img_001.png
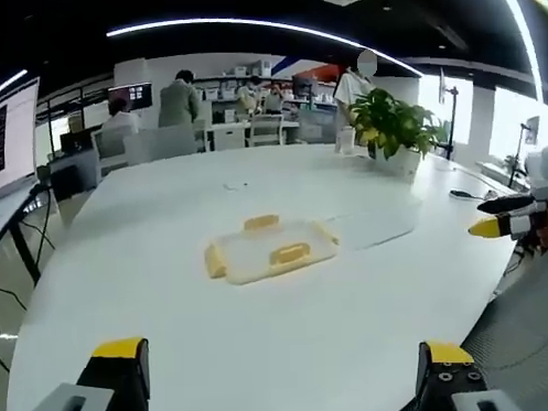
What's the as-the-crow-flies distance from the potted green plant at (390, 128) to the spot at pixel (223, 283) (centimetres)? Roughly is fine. 76cm
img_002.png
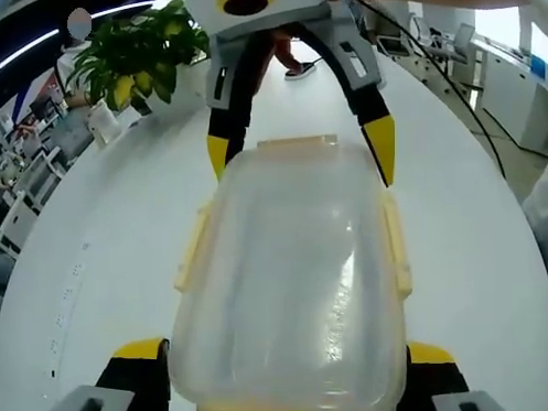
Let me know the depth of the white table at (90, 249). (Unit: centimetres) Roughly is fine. 28cm
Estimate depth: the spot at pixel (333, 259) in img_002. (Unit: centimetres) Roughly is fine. 10cm
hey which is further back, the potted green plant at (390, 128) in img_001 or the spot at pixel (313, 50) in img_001 the spot at pixel (313, 50) in img_001
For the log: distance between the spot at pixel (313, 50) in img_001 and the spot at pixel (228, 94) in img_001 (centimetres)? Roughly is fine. 273cm
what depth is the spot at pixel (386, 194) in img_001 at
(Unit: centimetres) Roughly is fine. 61cm
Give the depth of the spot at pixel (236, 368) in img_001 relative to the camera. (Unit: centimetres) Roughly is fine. 17cm
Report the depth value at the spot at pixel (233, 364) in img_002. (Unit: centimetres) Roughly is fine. 8cm
